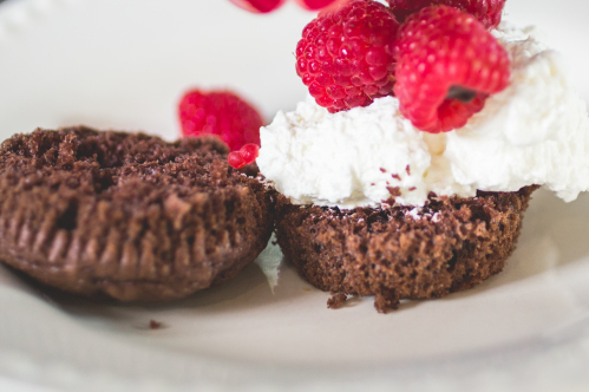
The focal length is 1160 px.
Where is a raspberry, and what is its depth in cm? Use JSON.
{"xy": [446, 67], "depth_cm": 19.9}
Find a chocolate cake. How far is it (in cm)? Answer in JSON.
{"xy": [120, 211], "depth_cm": 20.5}
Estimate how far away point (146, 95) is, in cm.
28.0
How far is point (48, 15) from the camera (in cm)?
28.7
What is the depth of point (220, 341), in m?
0.205
